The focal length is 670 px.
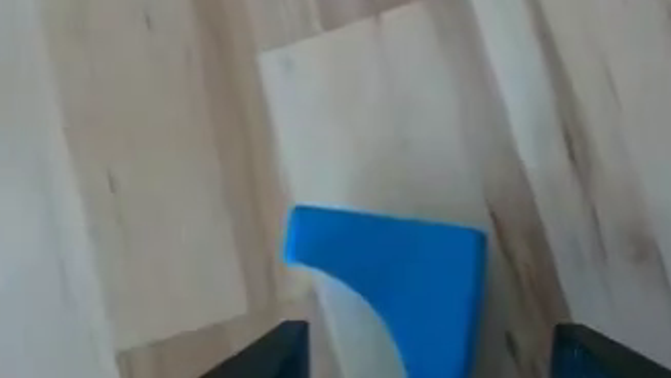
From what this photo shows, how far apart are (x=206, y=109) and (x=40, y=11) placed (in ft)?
0.149

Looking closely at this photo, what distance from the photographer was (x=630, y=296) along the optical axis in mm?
114

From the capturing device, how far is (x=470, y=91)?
4.97 inches

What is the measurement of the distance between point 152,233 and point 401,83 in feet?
0.190

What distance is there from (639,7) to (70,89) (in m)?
0.115

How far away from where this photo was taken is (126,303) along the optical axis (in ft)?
0.445

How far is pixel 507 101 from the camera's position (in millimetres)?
124

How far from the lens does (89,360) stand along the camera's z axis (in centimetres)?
13.6

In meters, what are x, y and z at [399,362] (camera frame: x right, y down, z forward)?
(0.012, 0.032, 0.121)

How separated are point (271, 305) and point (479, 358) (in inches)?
1.60

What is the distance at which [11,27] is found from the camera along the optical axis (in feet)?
0.499

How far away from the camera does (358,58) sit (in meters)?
0.133

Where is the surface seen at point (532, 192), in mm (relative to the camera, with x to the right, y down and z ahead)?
(36, 1, 121)

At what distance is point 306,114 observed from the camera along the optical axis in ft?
0.437

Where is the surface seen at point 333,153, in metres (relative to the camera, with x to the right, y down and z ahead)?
(0.000, -0.007, 0.131)

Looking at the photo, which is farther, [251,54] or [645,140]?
[251,54]

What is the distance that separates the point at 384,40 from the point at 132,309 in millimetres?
73

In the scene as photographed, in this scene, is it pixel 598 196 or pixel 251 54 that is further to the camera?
pixel 251 54

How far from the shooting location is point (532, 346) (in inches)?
4.58
